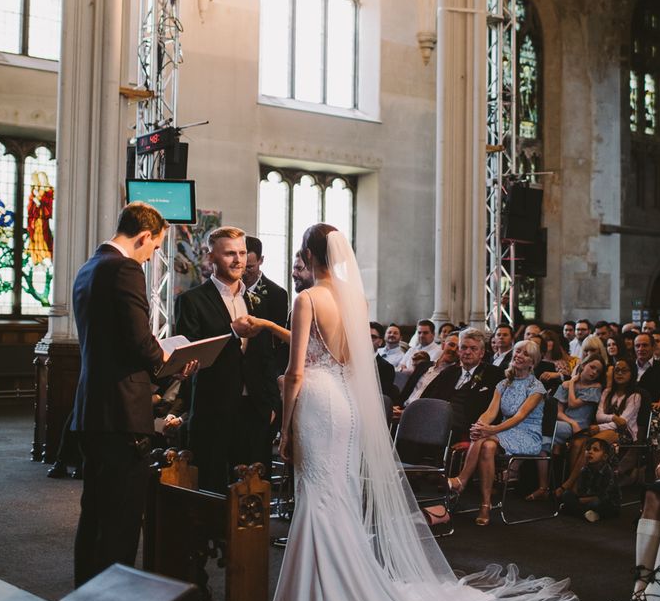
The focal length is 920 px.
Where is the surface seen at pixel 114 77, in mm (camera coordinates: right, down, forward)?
(-2094, -2167, 8940)

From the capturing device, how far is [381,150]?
17.4 m

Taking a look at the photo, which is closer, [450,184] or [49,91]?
[450,184]

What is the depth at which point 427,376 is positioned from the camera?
27.3 feet

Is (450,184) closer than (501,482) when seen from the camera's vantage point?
No

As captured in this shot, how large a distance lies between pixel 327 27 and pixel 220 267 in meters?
13.6

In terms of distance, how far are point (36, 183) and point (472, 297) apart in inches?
297

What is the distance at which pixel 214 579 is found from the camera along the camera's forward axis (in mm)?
4774

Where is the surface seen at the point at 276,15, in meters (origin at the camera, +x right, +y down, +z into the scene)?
(-0.98, -5.24, 16.96)

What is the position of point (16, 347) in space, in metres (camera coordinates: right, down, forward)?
(-4.85, 0.73, 14.20)

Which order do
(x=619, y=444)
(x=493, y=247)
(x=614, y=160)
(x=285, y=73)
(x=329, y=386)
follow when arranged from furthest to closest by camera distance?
(x=614, y=160)
(x=285, y=73)
(x=493, y=247)
(x=619, y=444)
(x=329, y=386)

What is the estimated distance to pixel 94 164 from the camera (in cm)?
886

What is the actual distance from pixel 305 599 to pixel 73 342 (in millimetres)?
5250

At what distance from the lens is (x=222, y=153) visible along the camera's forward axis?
15627 millimetres

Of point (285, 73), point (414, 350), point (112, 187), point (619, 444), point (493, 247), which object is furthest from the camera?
point (285, 73)

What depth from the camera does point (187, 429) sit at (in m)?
5.23

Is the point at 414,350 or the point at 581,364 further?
the point at 414,350

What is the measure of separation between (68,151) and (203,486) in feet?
16.4

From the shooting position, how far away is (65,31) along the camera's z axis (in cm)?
890

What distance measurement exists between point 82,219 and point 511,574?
560cm

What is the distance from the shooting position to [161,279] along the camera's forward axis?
11.4 metres

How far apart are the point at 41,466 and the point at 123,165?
3638 millimetres

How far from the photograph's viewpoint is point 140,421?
11.8ft
